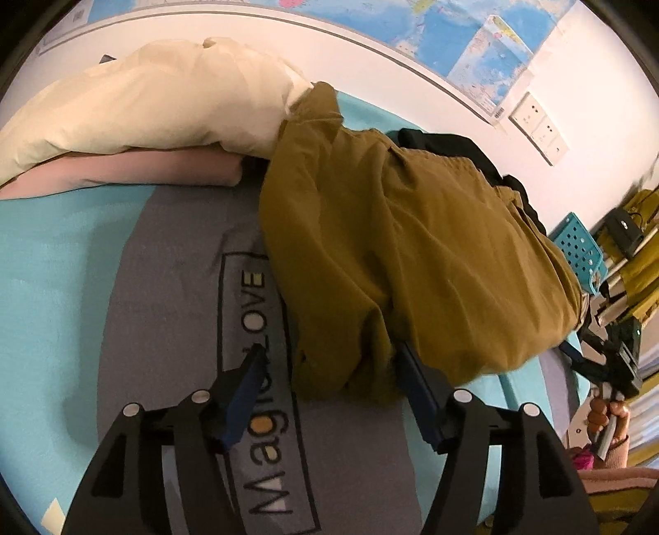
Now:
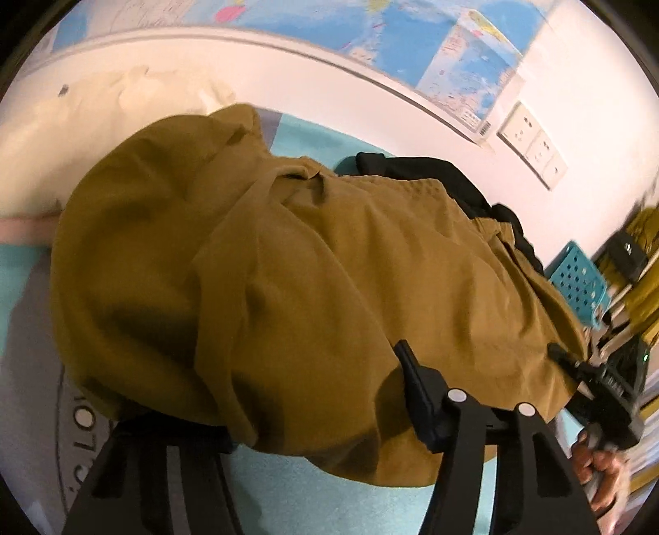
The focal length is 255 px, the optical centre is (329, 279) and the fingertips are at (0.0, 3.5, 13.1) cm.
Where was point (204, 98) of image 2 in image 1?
[290, 74]
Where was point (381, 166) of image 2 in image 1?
[421, 142]
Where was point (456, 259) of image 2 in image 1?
[496, 223]
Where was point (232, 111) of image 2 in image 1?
[324, 93]
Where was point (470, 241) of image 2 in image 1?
[497, 207]
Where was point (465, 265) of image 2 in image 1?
[503, 228]
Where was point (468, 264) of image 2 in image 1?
[505, 228]
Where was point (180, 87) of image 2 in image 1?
[269, 61]
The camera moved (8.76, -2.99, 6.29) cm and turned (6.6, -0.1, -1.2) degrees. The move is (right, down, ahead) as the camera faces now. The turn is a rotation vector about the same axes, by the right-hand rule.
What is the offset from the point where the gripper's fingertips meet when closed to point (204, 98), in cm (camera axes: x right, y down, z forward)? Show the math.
In image 1: (290, 74)
Lens distortion: too large to triangulate
Depth ≈ 17.8 cm
Right of the camera ≈ -12.3 cm
Down from the camera ≈ -17.6 cm
From the fingertips = (right, down, depth) - fingertips = (-12.3, -17.6, 17.8) - (0.0, 3.5, 13.1) = (-12.3, -21.1, 4.7) cm
Is that point where the fingertips would close? no
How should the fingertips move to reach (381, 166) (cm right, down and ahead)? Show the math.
In image 1: (421, 142)
Lens distortion: too large to triangulate
Depth ≈ 31.3 cm
Right of the camera ≈ 6.9 cm
Down from the camera ≈ -15.1 cm
From the fingertips = (right, down, depth) - fingertips = (6.9, -15.1, 31.3) - (0.0, 3.5, 13.1) = (6.9, -18.6, 18.2) cm
Is that point where the fingertips would close? no
